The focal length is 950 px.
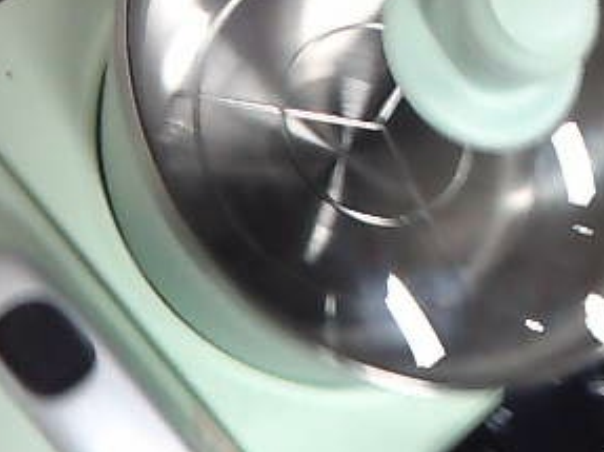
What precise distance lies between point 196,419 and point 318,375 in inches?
1.46

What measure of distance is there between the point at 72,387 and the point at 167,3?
0.090 meters

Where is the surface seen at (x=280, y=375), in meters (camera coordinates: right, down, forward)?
(-0.006, 0.045, 0.288)

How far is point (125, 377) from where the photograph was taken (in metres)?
0.217

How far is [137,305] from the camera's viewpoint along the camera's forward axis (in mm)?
284

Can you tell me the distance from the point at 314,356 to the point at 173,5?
0.088 meters

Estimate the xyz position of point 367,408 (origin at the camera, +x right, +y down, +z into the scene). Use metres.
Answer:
(0.021, 0.058, 0.301)

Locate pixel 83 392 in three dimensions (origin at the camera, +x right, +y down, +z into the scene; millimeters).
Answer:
(-48, 37, 213)

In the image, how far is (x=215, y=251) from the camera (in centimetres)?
21.3

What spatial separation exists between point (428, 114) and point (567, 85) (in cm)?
3.2

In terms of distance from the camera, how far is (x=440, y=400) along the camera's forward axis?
307 millimetres

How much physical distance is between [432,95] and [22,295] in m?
0.099

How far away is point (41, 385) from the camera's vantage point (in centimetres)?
21.2

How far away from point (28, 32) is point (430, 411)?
0.168 meters

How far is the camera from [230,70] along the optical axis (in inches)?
9.97

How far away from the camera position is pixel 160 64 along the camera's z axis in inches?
8.82

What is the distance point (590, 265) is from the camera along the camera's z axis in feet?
0.787

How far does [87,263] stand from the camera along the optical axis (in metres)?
0.282
